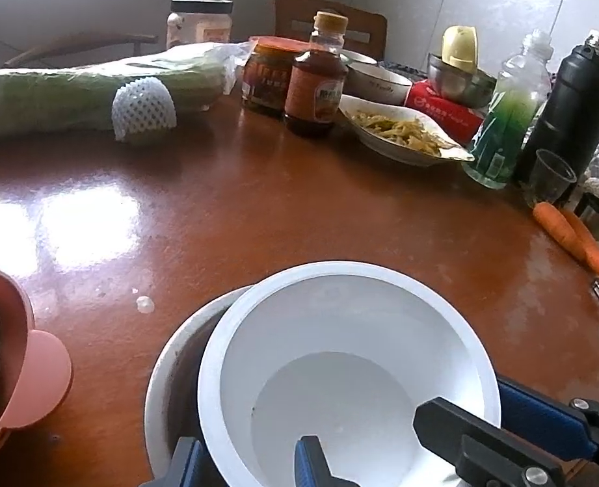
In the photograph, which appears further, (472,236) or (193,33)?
(193,33)

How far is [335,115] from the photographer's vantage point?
18.36 inches

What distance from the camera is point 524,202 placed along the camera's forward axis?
50.8cm

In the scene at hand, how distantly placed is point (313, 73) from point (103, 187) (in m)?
0.252

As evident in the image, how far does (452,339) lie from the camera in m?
0.138

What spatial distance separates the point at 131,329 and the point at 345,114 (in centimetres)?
37.5

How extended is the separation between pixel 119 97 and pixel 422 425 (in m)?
0.365

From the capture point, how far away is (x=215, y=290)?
0.801 feet

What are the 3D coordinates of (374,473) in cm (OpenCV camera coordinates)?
(3.1, 8.5, 13.2)

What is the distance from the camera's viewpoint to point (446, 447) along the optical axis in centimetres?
11.1

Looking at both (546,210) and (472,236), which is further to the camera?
(546,210)

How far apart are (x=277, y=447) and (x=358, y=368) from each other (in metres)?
0.048

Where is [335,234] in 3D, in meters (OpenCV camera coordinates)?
(0.029, -0.008, 0.321)

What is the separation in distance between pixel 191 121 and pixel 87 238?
23.2 centimetres

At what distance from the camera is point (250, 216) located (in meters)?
0.315

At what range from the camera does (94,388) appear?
6.83 inches

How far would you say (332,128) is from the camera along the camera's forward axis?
473mm

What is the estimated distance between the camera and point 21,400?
0.120 m

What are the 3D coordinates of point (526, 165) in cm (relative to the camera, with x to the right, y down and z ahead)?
(33.1, -13.4, 51.7)

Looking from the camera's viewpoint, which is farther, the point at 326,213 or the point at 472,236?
the point at 472,236

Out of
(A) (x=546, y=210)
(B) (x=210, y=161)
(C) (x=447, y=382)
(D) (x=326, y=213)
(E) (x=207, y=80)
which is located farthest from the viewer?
(A) (x=546, y=210)

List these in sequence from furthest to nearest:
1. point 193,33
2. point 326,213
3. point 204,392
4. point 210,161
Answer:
point 193,33, point 210,161, point 326,213, point 204,392

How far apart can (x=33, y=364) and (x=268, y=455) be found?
10.5cm
